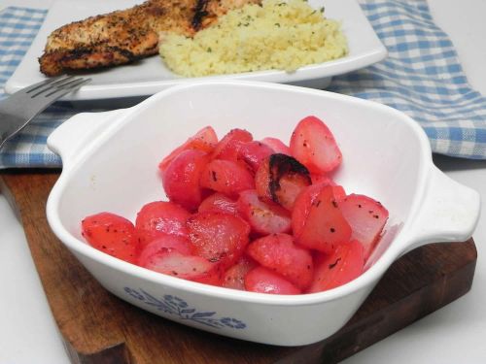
Q: Give me the depth of the dish handle at (445, 212). Roughly is fine. Write numbers in words.
A: four hundred twenty-four millimetres
Q: Depth estimate for the charred radish piece at (322, 223), please. Roughly is fine. Write numbers in words.
A: four hundred thirty-three millimetres
Q: Say how far the charred radish piece at (322, 223) is from the dish handle at (445, 212). Roughly is fine. Write numbers in words.
A: forty-nine millimetres
Q: What's the camera's distance to the spot at (213, 188)? Roughly is fine. Write numbers in words.
A: four hundred seventy-five millimetres
Q: how far behind the spot at (317, 122), depth-wise, is the spot at (349, 63)? Roughly is fine. Write numbers in words.
A: one hundred one millimetres
